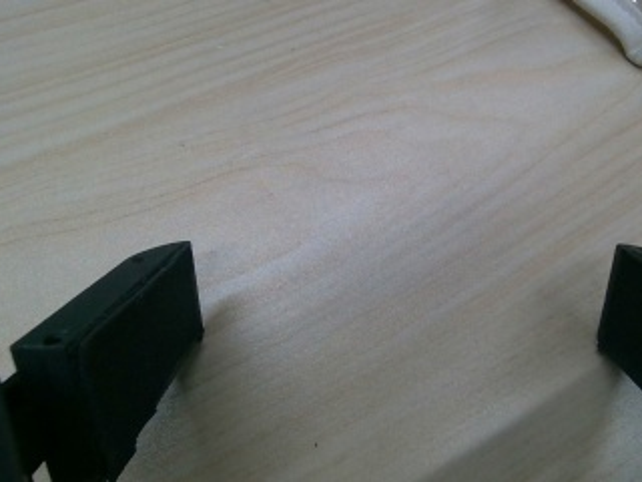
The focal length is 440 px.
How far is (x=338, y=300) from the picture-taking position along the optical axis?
10.0 cm

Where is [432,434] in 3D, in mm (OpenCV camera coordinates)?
(22, 39, 85)

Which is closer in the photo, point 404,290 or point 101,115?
point 404,290

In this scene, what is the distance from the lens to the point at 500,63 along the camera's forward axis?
13.0 centimetres

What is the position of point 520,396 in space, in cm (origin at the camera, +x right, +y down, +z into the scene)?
(4.2, 3.3, 8.7)

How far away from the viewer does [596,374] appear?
0.088m

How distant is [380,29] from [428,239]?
7.8 centimetres

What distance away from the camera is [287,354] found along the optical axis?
9.5 cm

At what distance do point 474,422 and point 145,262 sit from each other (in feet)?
0.230

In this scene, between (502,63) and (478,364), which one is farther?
(502,63)

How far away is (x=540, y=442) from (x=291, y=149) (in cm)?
9.1

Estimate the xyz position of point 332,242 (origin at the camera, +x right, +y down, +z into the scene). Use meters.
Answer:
(0.003, 0.000, 0.106)

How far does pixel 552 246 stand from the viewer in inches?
4.00

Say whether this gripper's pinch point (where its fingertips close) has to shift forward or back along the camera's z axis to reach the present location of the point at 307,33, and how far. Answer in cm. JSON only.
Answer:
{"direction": "forward", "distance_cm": 3.0}

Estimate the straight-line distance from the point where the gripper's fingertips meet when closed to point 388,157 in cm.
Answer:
3.0

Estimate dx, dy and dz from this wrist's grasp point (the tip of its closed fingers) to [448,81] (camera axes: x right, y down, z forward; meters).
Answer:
(0.018, -0.055, 0.017)

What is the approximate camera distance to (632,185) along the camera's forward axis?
0.107 meters

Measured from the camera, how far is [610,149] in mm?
113

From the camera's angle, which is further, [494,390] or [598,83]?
[598,83]

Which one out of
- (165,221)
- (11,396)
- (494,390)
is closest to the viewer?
(11,396)

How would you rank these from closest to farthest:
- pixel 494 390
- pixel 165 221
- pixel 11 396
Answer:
pixel 11 396, pixel 494 390, pixel 165 221

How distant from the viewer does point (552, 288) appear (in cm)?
9.7

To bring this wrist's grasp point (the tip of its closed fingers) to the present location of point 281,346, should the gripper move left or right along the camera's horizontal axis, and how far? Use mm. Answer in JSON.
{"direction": "left", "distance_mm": 29}

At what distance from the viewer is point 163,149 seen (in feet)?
0.404

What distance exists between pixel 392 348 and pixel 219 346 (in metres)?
0.038

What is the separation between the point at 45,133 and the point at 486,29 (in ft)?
0.451

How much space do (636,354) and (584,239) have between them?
0.038m
